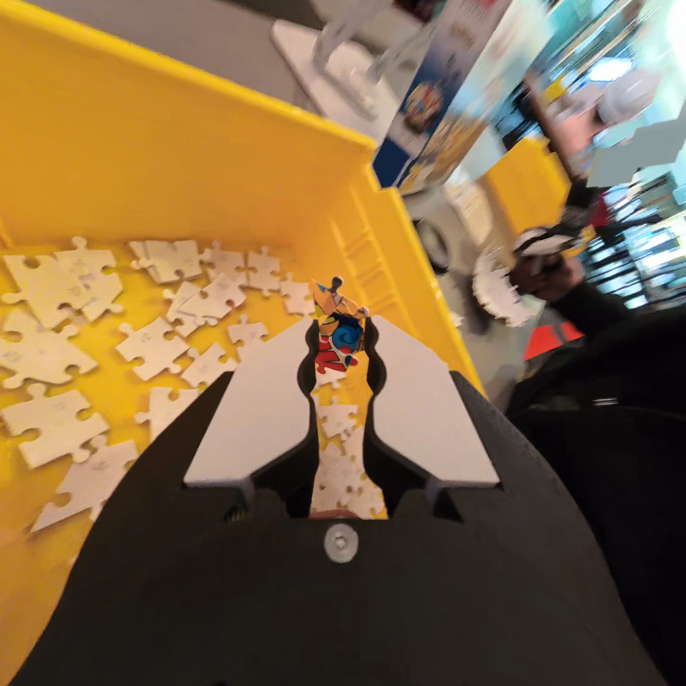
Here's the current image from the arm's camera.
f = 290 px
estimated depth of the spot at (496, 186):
0.70 m
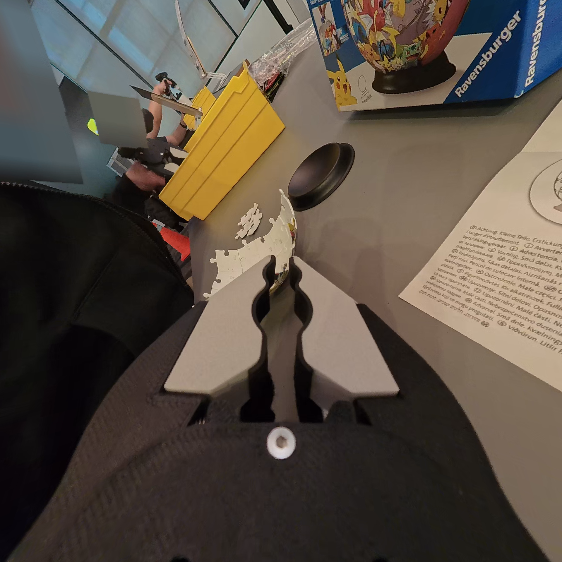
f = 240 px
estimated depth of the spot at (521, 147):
0.13 m
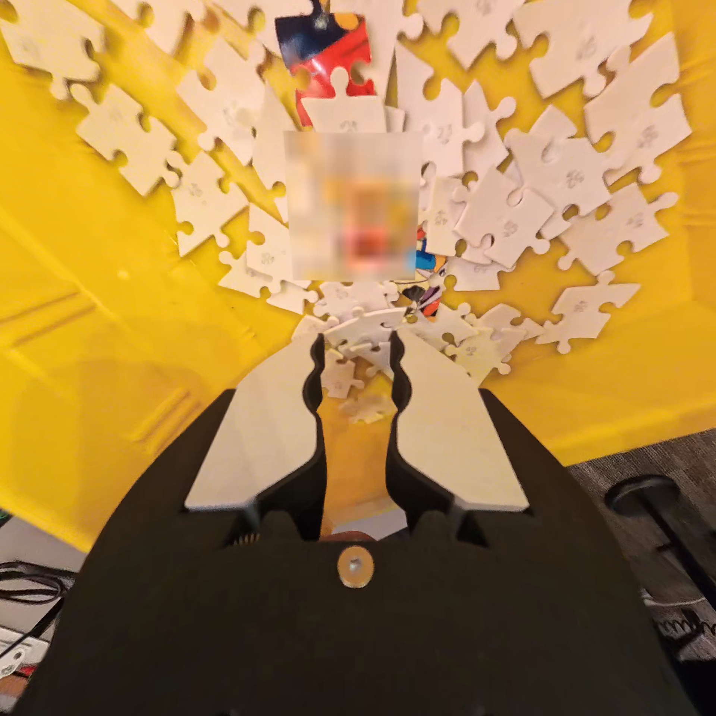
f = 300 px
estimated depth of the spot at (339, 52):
0.09 m
